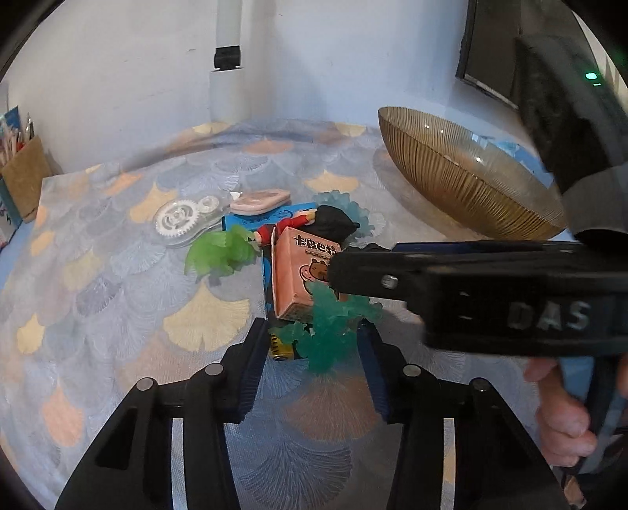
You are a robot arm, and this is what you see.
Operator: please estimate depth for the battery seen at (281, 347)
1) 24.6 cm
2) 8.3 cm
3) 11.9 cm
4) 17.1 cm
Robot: 3) 11.9 cm
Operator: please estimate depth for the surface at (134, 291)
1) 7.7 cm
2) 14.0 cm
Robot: 2) 14.0 cm
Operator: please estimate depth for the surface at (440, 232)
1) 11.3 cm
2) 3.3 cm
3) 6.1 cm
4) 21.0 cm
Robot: 4) 21.0 cm
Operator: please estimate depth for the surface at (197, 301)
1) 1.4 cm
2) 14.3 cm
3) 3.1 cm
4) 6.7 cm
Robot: 2) 14.3 cm
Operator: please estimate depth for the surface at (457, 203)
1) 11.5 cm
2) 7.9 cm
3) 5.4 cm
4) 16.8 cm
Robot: 4) 16.8 cm
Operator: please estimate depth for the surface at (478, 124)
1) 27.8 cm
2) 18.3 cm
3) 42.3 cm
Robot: 3) 42.3 cm
